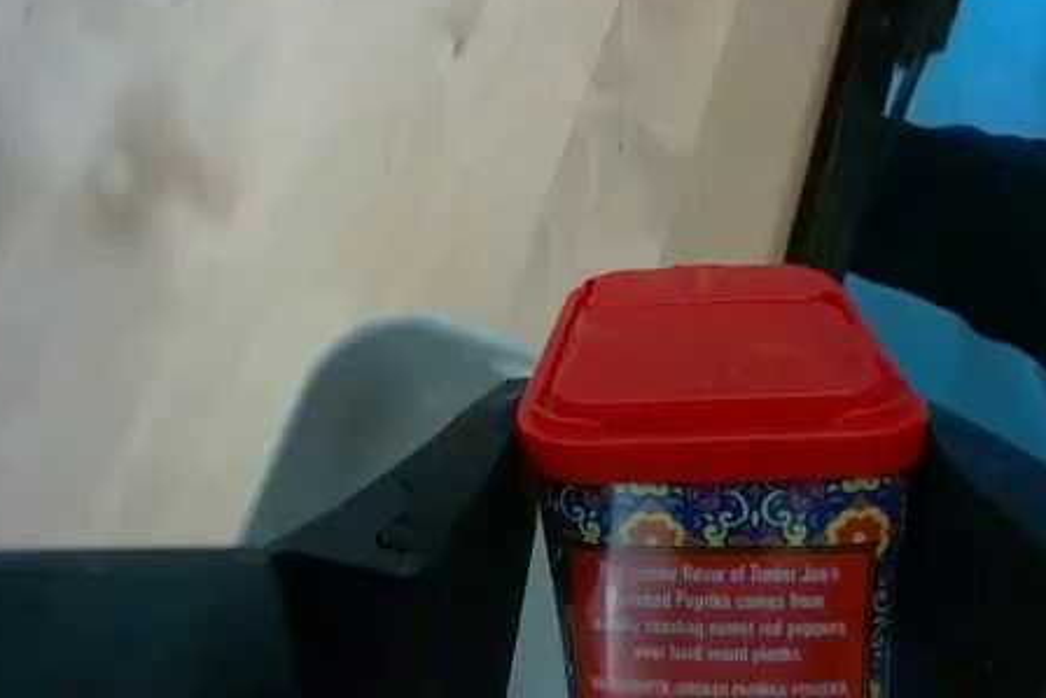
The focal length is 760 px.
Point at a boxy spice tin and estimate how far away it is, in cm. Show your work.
Location: (722, 477)
Edges: (538, 482), (909, 482)
Apparent span = 909 - 538 = 371 px
True span ~ 3.9 cm
Depth = focal length * true span / apparent span = 760 * 3.9 / 371 = 8.0 cm
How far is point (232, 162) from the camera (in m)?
0.25
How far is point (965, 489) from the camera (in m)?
0.07
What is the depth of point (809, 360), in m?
0.09
